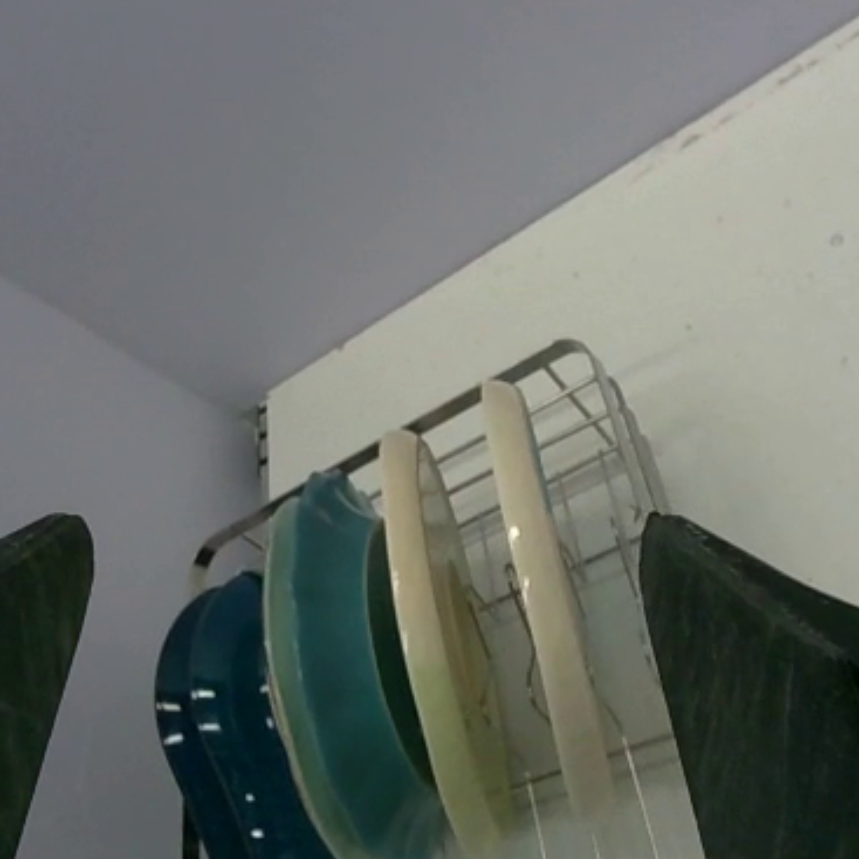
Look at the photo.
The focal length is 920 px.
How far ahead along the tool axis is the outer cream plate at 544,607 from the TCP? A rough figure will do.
7 cm.
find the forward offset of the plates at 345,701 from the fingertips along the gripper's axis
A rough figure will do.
7 cm.
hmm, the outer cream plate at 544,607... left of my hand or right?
Right.
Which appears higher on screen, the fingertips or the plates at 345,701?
The fingertips.
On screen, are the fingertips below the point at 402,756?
No.
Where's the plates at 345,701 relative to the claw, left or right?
Left.
